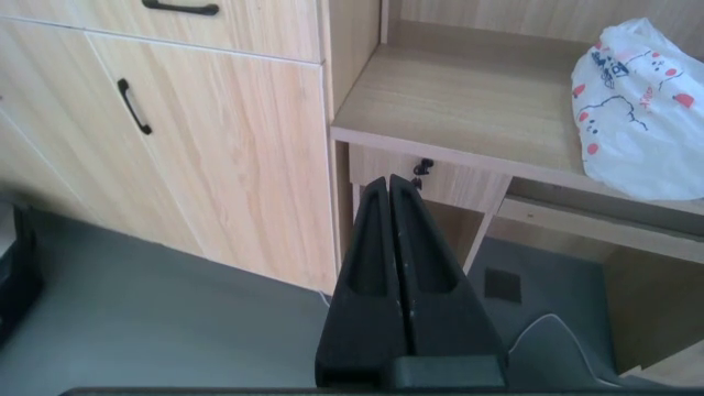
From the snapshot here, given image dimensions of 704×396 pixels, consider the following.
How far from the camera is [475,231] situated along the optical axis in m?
0.69

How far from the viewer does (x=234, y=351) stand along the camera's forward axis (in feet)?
2.79

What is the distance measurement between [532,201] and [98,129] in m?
0.81

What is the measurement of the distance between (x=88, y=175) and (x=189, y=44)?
0.51 metres

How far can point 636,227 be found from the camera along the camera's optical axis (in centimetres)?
56.4

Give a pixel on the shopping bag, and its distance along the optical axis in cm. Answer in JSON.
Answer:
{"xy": [644, 110], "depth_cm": 46.1}

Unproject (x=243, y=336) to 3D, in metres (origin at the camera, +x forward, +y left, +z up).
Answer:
(0.876, 0.270, -0.323)

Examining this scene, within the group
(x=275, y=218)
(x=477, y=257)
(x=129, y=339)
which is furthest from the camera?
(x=477, y=257)

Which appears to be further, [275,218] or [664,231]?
[275,218]

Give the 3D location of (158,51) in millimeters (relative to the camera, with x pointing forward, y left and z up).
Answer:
(536, 294, 231)

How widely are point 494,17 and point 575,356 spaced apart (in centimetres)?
85.5

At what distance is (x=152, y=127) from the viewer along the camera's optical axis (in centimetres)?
65.1

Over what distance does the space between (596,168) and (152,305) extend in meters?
0.99

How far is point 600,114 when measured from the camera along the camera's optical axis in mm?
509

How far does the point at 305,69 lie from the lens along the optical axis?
497 millimetres

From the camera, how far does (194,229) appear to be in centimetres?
86.4

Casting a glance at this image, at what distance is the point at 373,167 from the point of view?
1.988ft

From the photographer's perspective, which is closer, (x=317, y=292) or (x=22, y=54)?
(x=22, y=54)
